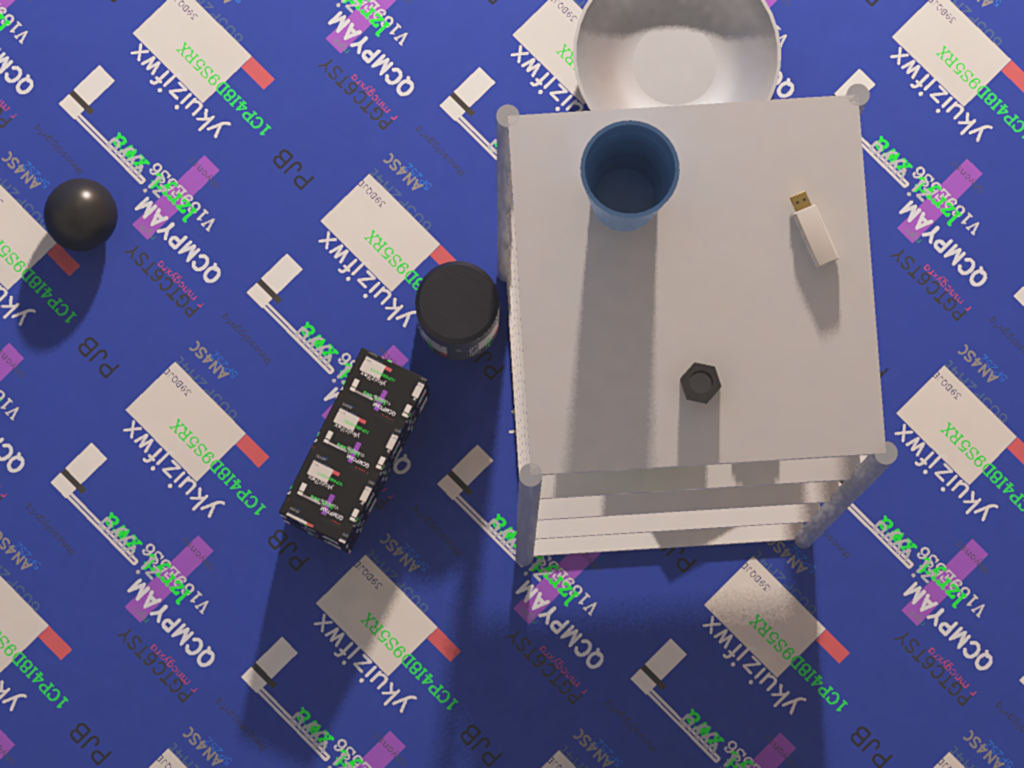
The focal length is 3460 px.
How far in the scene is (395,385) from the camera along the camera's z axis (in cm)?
304.3

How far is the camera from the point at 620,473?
2.619 meters

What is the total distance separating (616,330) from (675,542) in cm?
67.6

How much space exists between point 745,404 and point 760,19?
2.560 feet

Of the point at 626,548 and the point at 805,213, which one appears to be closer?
the point at 805,213

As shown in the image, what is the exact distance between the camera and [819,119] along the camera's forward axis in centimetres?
248.7

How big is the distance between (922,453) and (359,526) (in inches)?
20.24

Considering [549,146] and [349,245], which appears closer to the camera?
[549,146]

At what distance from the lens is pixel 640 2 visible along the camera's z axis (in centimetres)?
317.7

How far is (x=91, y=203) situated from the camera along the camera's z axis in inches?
121.91

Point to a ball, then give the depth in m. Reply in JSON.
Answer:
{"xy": [80, 214], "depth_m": 3.093}

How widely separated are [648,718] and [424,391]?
356mm

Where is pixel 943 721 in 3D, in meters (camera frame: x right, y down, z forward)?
(0.387, 0.302, 3.100)

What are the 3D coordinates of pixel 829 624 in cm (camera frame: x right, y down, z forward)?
(28.6, 21.6, 311.1)

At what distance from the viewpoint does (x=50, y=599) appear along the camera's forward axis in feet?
10.210

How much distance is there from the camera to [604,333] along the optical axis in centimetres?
246.5

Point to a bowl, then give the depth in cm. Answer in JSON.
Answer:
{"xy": [675, 52], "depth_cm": 317.8}

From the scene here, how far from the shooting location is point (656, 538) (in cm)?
311.3
